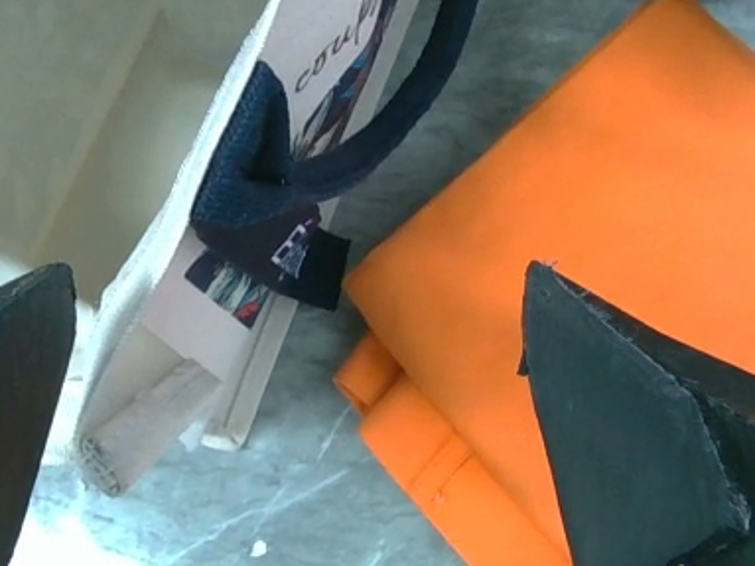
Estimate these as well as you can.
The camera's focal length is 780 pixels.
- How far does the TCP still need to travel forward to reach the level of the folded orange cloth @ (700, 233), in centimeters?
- 14.1 cm from the fingertips.
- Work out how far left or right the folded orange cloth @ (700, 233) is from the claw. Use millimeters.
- From here, 186 mm right.
